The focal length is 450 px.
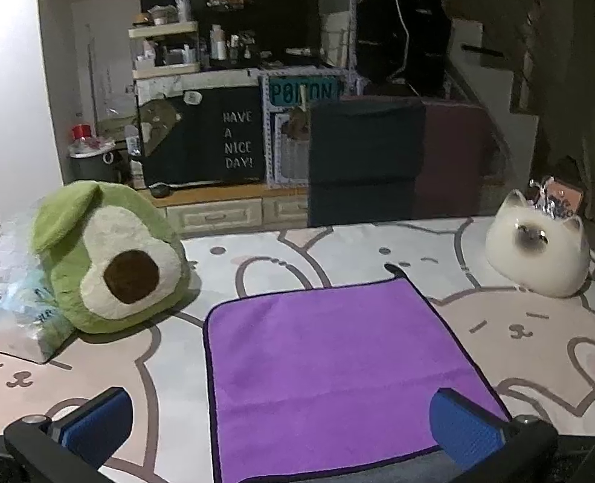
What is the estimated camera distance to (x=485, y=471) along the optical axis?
2.75 inches

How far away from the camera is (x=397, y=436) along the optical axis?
37.6cm

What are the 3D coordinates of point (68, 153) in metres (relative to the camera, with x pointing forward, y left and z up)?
(2.022, 1.131, 0.465)

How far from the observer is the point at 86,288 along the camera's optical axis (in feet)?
1.525

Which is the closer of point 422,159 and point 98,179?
point 422,159

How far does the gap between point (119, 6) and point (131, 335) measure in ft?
7.159

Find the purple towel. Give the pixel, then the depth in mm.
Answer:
[337, 378], 444 mm

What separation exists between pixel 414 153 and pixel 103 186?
1075 millimetres

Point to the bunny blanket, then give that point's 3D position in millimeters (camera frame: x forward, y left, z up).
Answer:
(554, 335), at (503, -332, -113)

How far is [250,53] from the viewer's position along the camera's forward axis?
2.026 m

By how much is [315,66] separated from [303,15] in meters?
0.353

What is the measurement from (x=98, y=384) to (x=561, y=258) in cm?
60.7

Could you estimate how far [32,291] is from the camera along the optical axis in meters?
0.453

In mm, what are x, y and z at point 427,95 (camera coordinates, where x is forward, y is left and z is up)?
(2080, -637, 728)

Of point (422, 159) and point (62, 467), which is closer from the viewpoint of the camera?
point (62, 467)

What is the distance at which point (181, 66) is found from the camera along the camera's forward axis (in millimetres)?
1952

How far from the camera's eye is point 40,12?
5.261 feet

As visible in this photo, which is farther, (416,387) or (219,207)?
(219,207)

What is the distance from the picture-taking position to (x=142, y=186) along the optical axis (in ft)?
7.294
